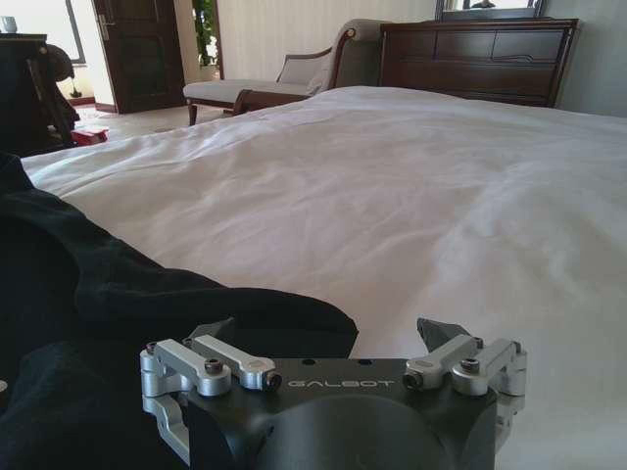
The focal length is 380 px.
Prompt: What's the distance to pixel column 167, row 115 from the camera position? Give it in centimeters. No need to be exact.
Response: 429 centimeters.

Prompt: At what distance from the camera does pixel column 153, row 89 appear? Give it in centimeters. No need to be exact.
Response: It's about 457 centimeters away.

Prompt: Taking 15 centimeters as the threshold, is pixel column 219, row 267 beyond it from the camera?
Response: yes

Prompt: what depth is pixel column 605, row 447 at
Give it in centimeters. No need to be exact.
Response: Depth: 18 centimeters.

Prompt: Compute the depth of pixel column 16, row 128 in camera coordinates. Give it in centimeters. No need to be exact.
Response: Pixel column 16, row 128 sits about 278 centimeters away.

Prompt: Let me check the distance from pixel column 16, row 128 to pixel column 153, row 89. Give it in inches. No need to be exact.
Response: 81 inches

